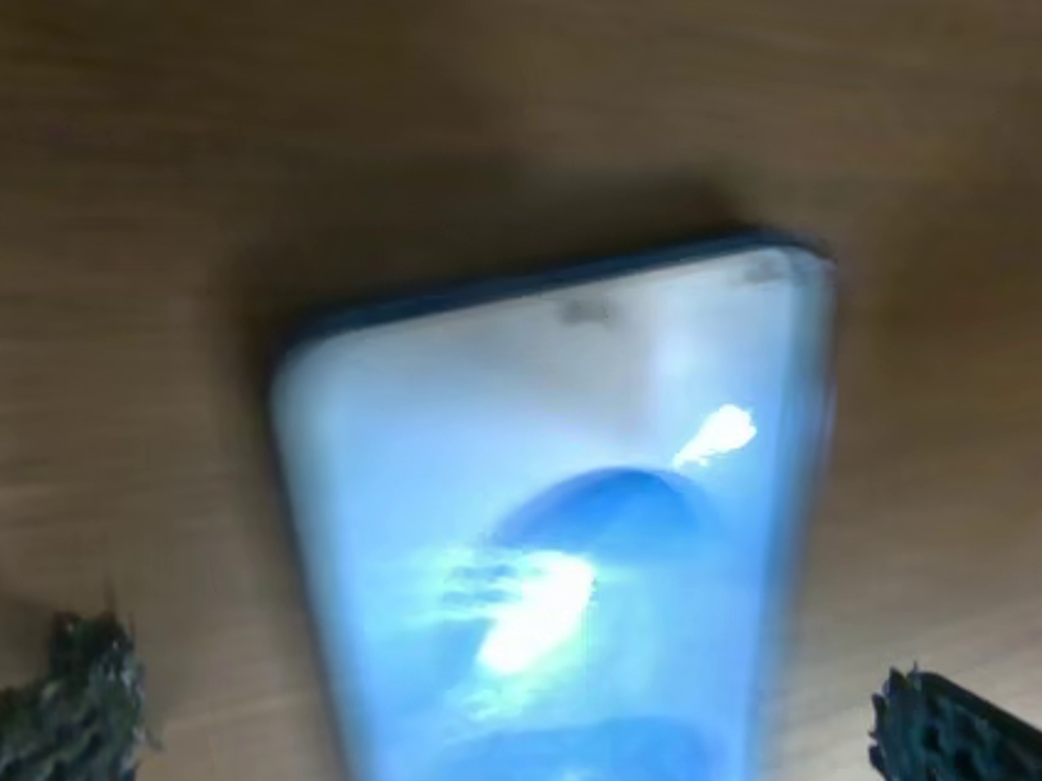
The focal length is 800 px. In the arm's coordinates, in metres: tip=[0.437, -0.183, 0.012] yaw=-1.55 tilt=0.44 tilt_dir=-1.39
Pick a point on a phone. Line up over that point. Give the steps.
Phone: pixel (553, 427)
Where the gripper would land: (441, 593)
Error right in the picture ≈ 0.017 m
Error up in the picture ≈ 0.024 m
Picture right, in the arm's axes = (cos(yaw), sin(yaw)) = (cos(-1.55), sin(-1.55)) = (0.021, -1.000)
Picture up, in the arm's axes = (-sin(yaw), cos(yaw)) = (1.000, 0.021)
Move = error right × picture right + error up × picture up = 0.017 × (0.021, -1.000) + 0.024 × (1.000, 0.021) = (0.024, -0.016) m
New position = tip + move = (0.437, -0.183) + (0.024, -0.016) = (0.461, -0.199) m
Length of the move = √(0.024² + (-0.016)²) = 0.029 m
Lined up to begin with (within 0.02 m)? 0.029 ≥ 0.02, so no
